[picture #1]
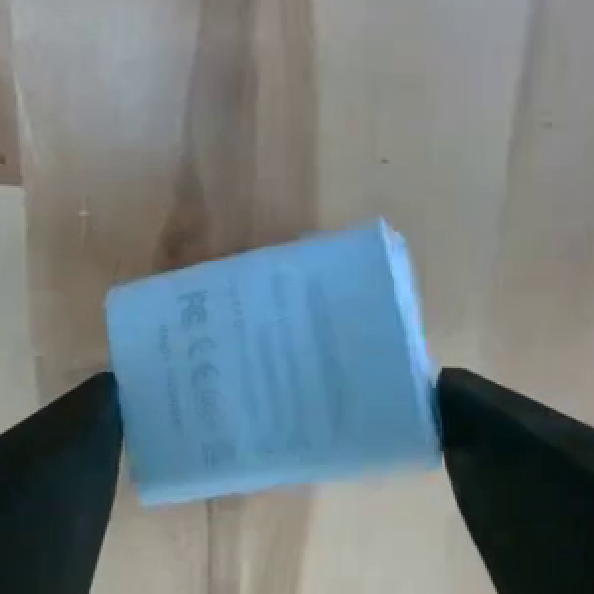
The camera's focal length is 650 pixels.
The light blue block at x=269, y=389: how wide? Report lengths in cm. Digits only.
4.8

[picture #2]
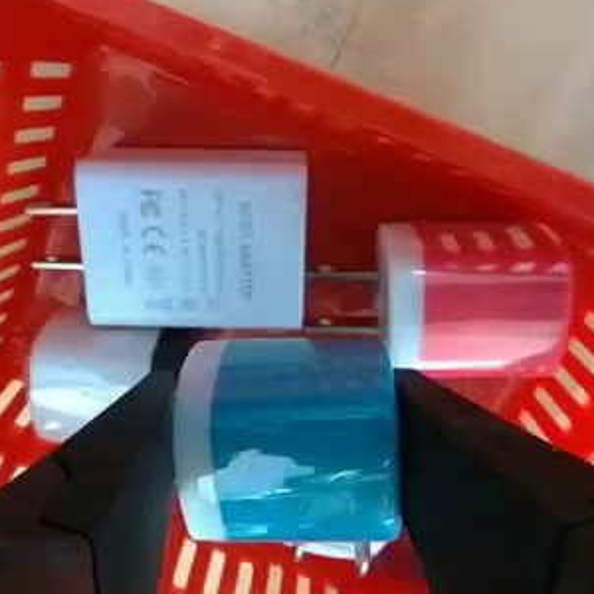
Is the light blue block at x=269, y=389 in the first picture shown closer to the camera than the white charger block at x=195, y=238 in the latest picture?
yes

